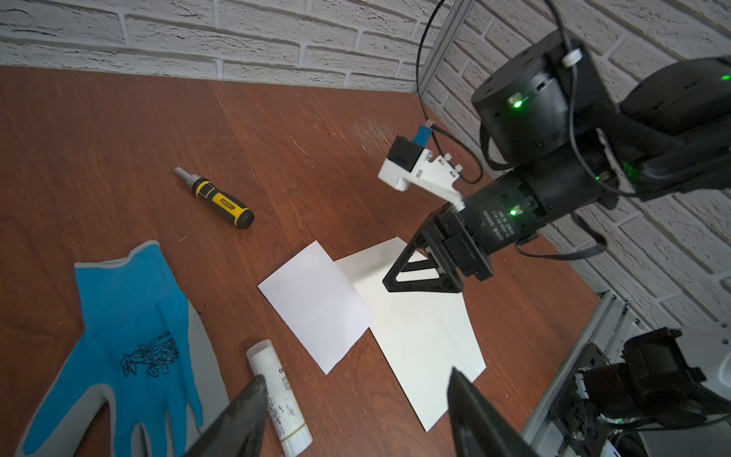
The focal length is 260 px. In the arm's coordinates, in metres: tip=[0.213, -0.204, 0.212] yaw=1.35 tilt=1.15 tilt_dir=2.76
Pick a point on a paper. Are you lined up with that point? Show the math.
Paper: pixel (318, 303)
Spot straight below the gripper: (287, 426)
Error right in the picture ≈ 0.021 m
Error up in the picture ≈ 0.117 m
Picture right, in the arm's axes = (cos(yaw), sin(yaw)) = (cos(1.35), sin(1.35)) = (0.219, 0.976)
Picture up, in the arm's axes = (-sin(yaw), cos(yaw)) = (-0.976, 0.219)
Move = error right × picture right + error up × picture up = 0.021 × (0.219, 0.976) + 0.117 × (-0.976, 0.219) = (-0.110, 0.046) m
Goal = tip + move = (0.213, -0.204) + (-0.110, 0.046) = (0.103, -0.158) m
Distance to move = √((-0.110)² + 0.046²) = 0.119 m
Lined up (within 0.02 m)? 0.119 ≥ 0.02, so no
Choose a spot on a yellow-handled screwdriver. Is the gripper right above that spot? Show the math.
Yellow-handled screwdriver: pixel (229, 206)
Spot straight below the gripper: (287, 426)
Error right in the picture ≈ -0.105 m
Error up in the picture ≈ 0.212 m
Picture right, in the arm's axes = (cos(yaw), sin(yaw)) = (cos(1.35), sin(1.35)) = (0.219, 0.976)
Picture up, in the arm's axes = (-sin(yaw), cos(yaw)) = (-0.976, 0.219)
Move = error right × picture right + error up × picture up = -0.105 × (0.219, 0.976) + 0.212 × (-0.976, 0.219) = (-0.230, -0.056) m
Goal = tip + move = (0.213, -0.204) + (-0.230, -0.056) = (-0.017, -0.260) m
Distance to move = √((-0.230)² + (-0.056)²) = 0.237 m
Lined up (within 0.02 m)? 0.237 ≥ 0.02, so no
